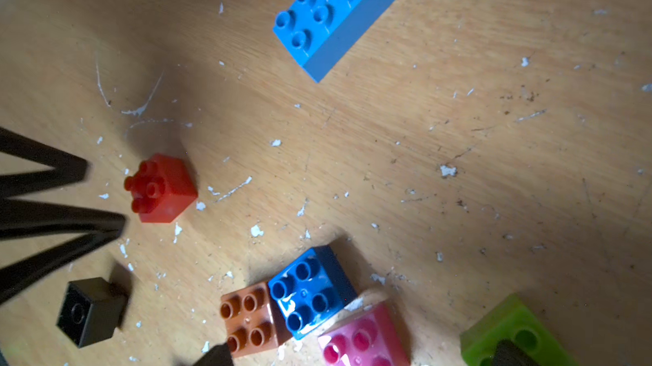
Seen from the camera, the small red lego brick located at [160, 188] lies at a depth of 17.2 centimetres.
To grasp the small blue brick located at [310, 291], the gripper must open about 3.7 centimetres.
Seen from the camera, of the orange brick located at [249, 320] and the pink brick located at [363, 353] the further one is the orange brick.
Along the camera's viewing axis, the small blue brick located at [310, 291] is 13.4 centimetres out.
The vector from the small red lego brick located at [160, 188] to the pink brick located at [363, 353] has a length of 15.3 centimetres.
